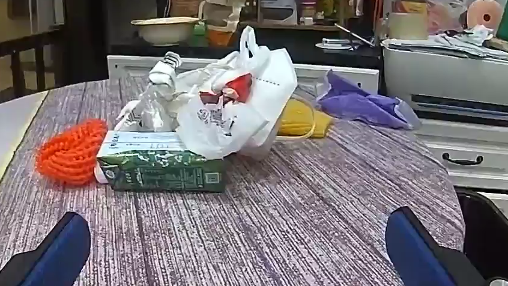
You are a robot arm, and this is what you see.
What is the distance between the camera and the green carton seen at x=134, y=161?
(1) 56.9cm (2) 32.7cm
(2)

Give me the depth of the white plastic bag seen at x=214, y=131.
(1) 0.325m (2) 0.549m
(1)

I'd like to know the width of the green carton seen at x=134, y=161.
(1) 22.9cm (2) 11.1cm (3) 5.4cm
(3)

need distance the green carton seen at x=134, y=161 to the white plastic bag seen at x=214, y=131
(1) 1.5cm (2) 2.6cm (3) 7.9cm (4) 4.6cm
(3)

